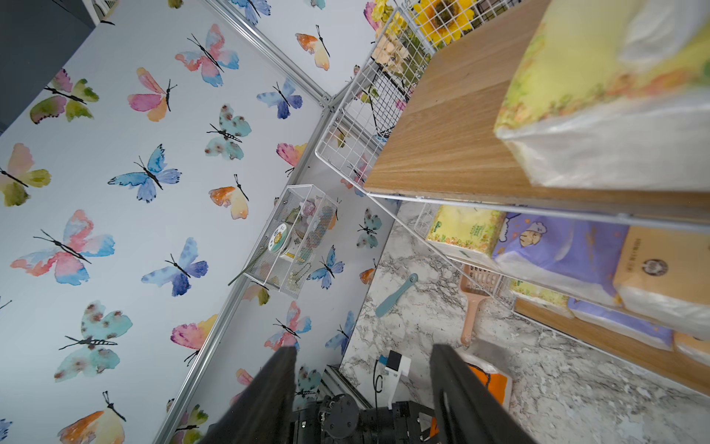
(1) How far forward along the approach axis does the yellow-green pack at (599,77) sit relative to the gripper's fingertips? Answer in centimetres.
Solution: 3.4
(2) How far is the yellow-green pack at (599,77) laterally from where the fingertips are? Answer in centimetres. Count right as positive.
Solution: +8.2
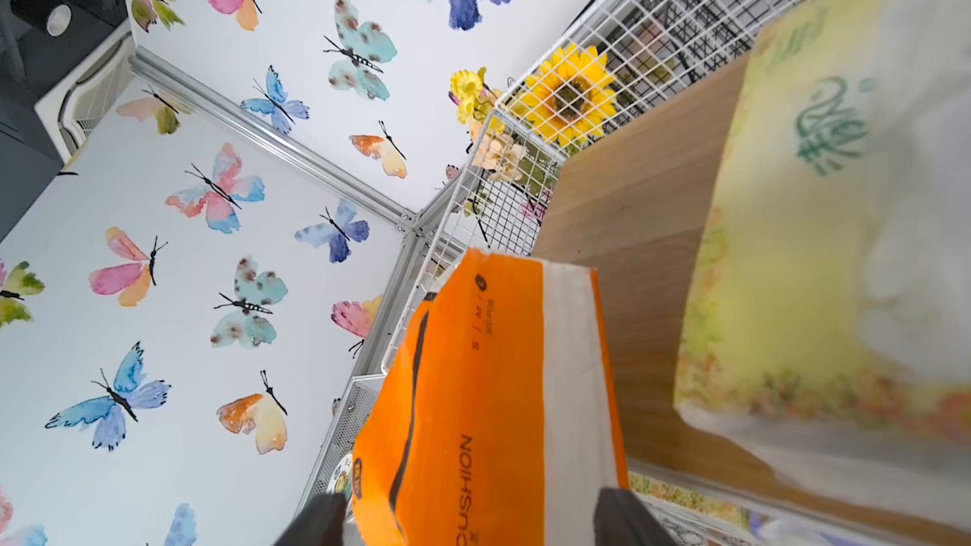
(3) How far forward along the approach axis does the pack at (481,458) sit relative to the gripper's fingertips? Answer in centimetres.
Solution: 2.2
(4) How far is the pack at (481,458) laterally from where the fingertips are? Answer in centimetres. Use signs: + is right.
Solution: +0.5
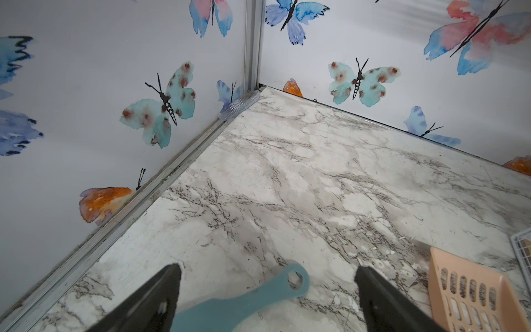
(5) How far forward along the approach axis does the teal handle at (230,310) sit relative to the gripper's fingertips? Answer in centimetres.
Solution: 4.2
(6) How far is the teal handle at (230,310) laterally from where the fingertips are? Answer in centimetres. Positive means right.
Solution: -3.7
